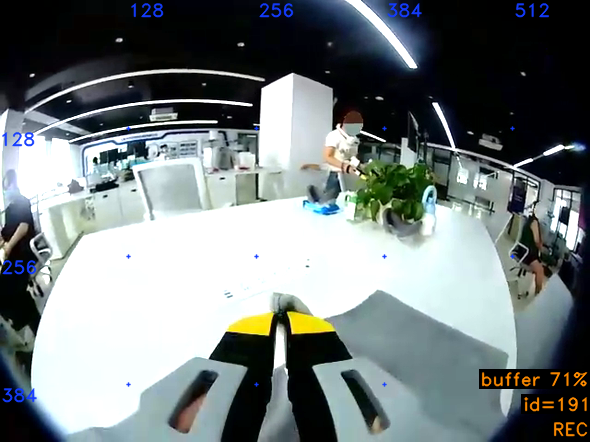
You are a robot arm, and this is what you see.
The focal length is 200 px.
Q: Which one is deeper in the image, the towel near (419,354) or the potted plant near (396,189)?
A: potted plant
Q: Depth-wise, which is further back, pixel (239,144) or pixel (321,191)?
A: pixel (239,144)
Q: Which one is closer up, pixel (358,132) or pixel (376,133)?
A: pixel (358,132)
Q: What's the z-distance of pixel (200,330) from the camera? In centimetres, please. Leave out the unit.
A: 25.6
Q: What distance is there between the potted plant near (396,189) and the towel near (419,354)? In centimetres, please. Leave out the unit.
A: 61.0
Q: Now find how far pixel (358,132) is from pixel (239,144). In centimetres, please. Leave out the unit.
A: 573.9
